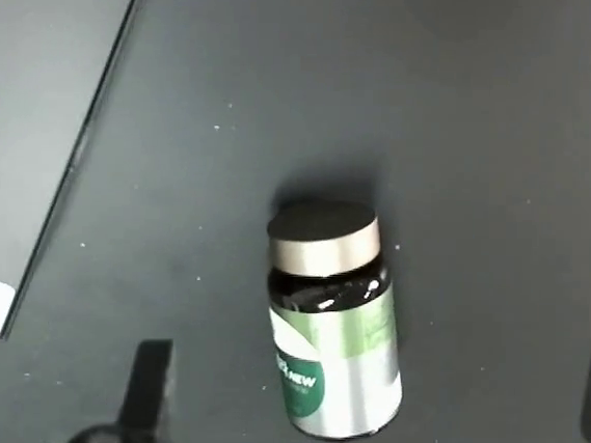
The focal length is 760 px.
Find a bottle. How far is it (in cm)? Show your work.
Pixel: (341, 354)
Edges: (323, 200), (342, 439)
Span in pixels = sqrt((342 - 323)^2 + (439 - 200)^2) = 240 px
True span: about 12.8 cm
Distance from the camera = focal length * true span / span in pixels = 760 * 12.8 / 240 = 40.5 cm
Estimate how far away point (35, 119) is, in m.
0.38
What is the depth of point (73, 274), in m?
0.42
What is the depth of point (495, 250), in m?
0.43
